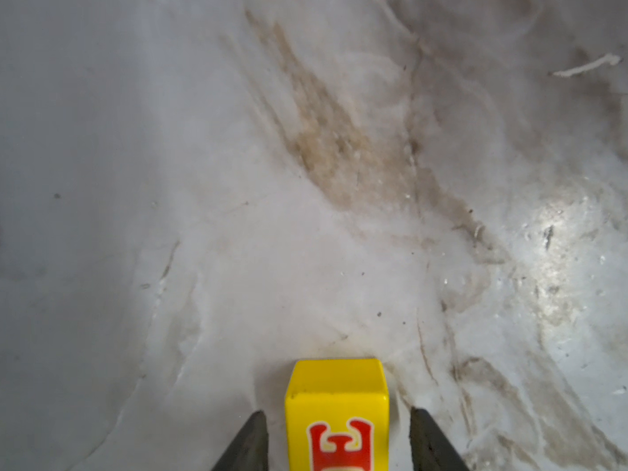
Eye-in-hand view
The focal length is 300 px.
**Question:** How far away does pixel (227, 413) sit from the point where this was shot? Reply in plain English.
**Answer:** In this image, the depth of pixel (227, 413) is roughly 104 mm.

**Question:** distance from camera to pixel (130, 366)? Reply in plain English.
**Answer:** The distance from the camera to pixel (130, 366) is 105 mm.

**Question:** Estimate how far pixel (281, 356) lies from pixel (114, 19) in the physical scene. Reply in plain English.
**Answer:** From pixel (114, 19) to pixel (281, 356) it is 103 mm.

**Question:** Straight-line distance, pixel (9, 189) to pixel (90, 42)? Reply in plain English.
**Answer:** The direct distance between pixel (9, 189) and pixel (90, 42) works out to 49 mm.

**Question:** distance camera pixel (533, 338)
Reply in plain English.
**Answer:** From the lens, pixel (533, 338) is about 90 mm away.

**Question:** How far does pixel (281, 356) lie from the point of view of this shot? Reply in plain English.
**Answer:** The distance from the camera to pixel (281, 356) is 99 mm.

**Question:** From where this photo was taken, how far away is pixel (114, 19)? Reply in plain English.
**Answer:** From the viewpoint of this photo, pixel (114, 19) is 91 mm away.

